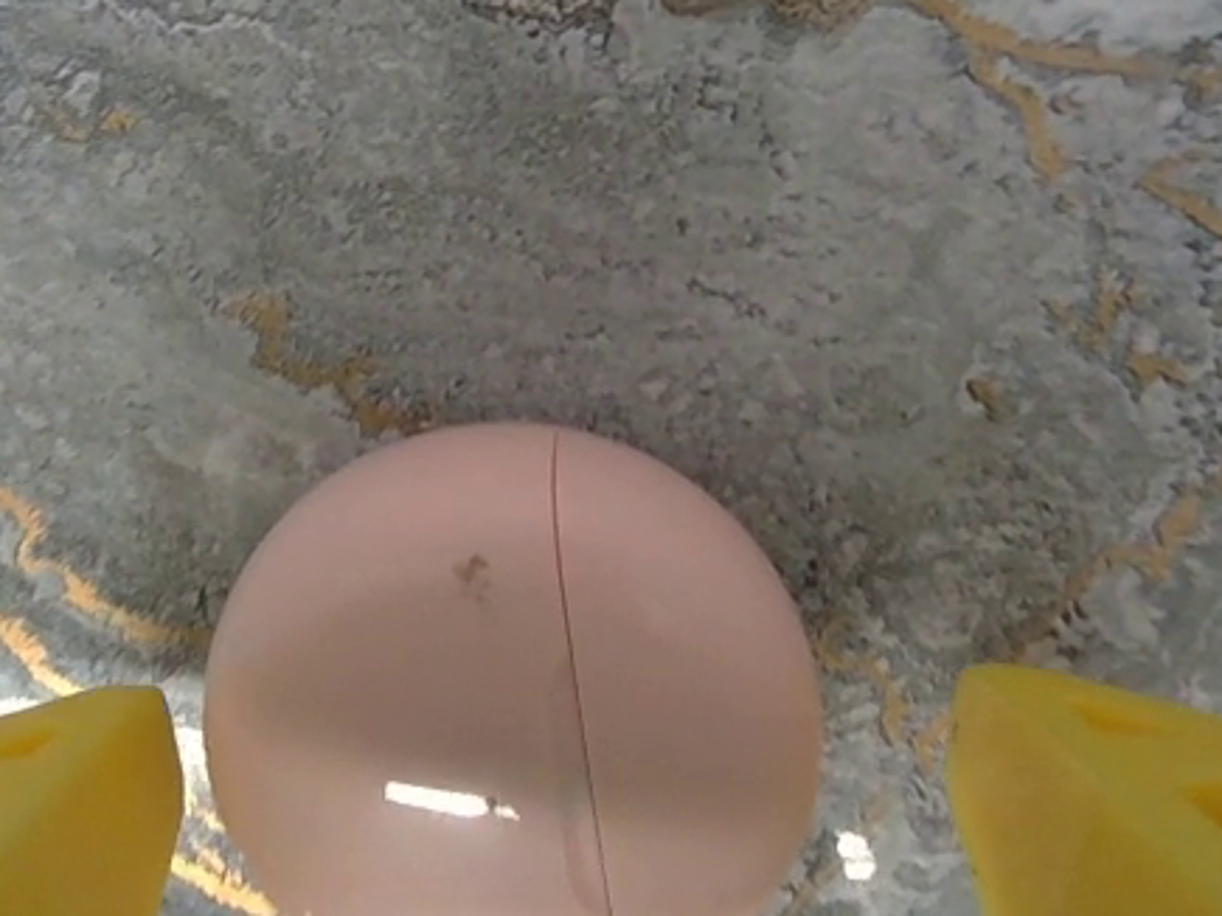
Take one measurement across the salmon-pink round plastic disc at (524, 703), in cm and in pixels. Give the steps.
Real size ≈ 4.9 cm
Edges: (206, 703), (818, 703)
Apparent size = 818 - 206 = 612 px
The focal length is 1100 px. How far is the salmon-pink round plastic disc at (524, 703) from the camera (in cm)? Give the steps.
Depth = focal length * real size / apparent size = 1100 * 4.9 / 612 = 8.8 cm
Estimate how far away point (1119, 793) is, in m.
0.068
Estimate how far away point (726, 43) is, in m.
0.087
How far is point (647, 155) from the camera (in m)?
0.090
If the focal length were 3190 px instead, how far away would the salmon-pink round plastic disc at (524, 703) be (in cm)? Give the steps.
Depth = focal length * real size / apparent size = 3190 * 4.9 / 612 = 25.5 cm
